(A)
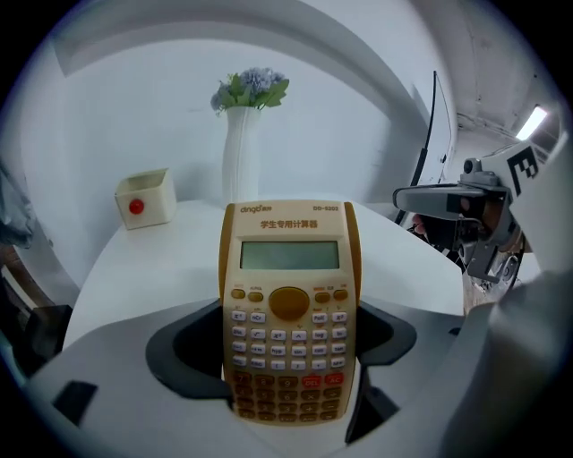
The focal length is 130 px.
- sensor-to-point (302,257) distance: 7.3 cm
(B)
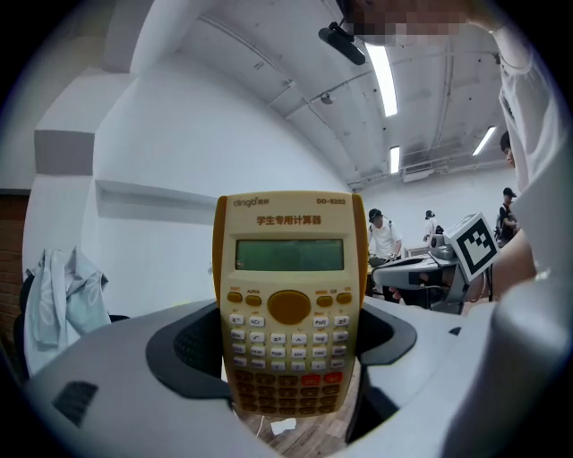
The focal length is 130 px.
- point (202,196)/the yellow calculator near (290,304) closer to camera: the yellow calculator near (290,304)
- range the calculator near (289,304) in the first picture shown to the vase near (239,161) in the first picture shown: 30.0 cm
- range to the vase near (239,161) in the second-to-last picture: 27.2 cm
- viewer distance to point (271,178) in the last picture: 130.8 cm
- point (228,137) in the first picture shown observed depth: 25.3 cm
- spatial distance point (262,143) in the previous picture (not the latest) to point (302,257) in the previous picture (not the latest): 53.4 cm
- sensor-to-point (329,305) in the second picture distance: 6.3 cm
